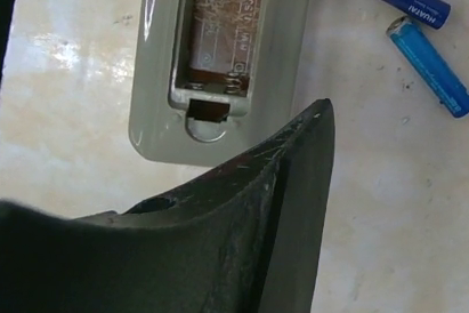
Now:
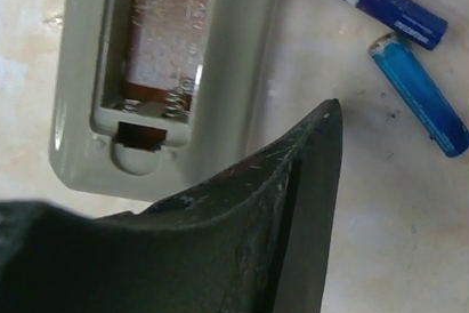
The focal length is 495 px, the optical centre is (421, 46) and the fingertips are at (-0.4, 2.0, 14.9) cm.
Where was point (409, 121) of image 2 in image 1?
[422, 90]
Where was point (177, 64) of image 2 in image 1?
[232, 51]
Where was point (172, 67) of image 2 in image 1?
[228, 54]
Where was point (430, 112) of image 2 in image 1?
[440, 80]
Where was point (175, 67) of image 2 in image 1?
[230, 54]
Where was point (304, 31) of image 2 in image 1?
[332, 19]
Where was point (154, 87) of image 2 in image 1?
[213, 71]
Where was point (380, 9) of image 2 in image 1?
out of view
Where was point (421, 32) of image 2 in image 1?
[429, 13]
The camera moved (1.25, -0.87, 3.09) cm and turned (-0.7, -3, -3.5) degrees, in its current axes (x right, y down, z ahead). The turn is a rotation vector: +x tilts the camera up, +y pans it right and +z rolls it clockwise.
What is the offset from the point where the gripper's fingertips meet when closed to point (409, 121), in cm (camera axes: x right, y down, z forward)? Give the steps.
Match in image 1: (422, 90)
Lens distortion: small
Corrected for the turn = (422, 90) rotated by (0.7, 3, 3.5) degrees = (445, 85)
Parallax in x = 445 - 409 = 36 px
Pixels from centre = 445 - 421 = 24 px
Depth = (focal length * move right - pixels from centre * move ahead) / parallax = (495 * 1.25 - 24 * 3.09) / 36 = (618.75 - 74.16) / 36 = 544.59 / 36 = 15.1 cm
Right of the camera = (x - centre x) * depth / focal length = (409 - 421) * 15.1 / 495 = -0.4 cm
Down from the camera = (y - centre y) * depth / focal length = (121 - 46) * 15.1 / 495 = 2.3 cm
From the fingertips = (right, down, depth) - fingertips = (-0.4, 2.3, 15.1) - (-0.4, 2.0, 14.9) = (0.0, 0.3, 0.2) cm
Between the fingers? yes
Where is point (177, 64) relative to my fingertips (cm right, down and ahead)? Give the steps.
Match in image 1: (232, 51)
Lens distortion: small
Corrected for the turn = (232, 51) rotated by (0.7, 3, 3.5) degrees = (261, 34)
Parallax in x = 261 - 177 = 84 px
Pixels from centre = 261 - 421 = -160 px
Depth = (focal length * move right - pixels from centre * move ahead) / parallax = (495 * 1.25 - (-160) * 3.09) / 84 = (618.75 - (-494.4)) / 84 = 1113.15 / 84 = 13.3 cm
Right of the camera = (x - centre x) * depth / focal length = (177 - 421) * 13.3 / 495 = -6.6 cm
Down from the camera = (y - centre y) * depth / focal length = (64 - 46) * 13.3 / 495 = 0.5 cm
From the fingertips = (right, down, depth) - fingertips = (-6.6, 0.5, 13.3) - (-0.4, 2.0, 14.9) = (-6.2, -1.5, -1.6) cm
Between the fingers? no
